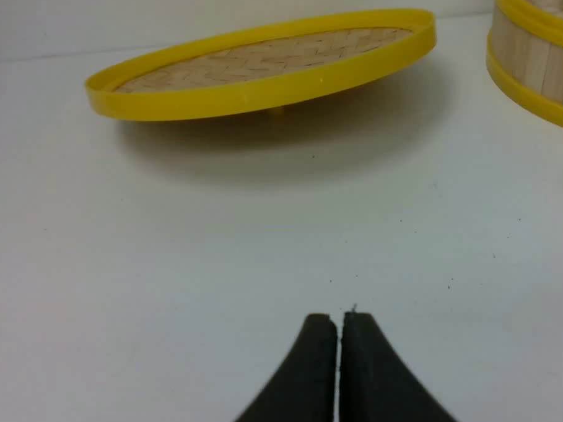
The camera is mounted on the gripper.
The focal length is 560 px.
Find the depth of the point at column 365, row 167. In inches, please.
15.3 inches
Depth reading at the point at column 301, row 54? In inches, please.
18.7 inches
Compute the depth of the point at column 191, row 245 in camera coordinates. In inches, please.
13.6 inches
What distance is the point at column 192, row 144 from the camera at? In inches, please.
17.1 inches
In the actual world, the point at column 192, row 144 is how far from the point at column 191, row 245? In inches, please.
4.6 inches
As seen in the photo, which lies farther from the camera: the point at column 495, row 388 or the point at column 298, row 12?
the point at column 298, row 12
